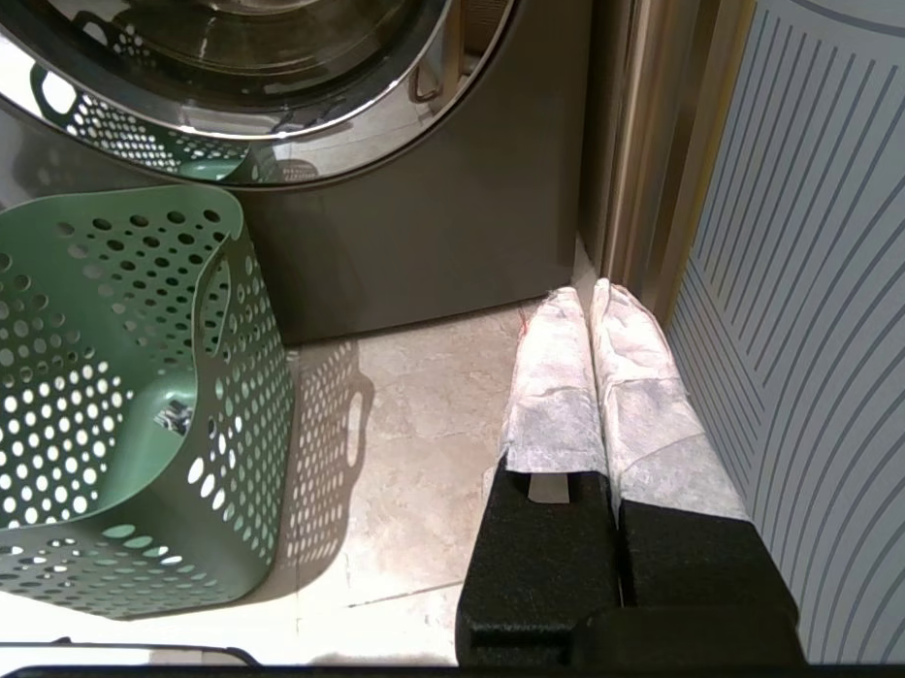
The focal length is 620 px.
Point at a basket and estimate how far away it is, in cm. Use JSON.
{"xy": [85, 417], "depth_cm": 73.6}
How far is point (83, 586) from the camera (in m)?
0.553
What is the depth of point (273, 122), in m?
0.624
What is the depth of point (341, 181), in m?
0.688
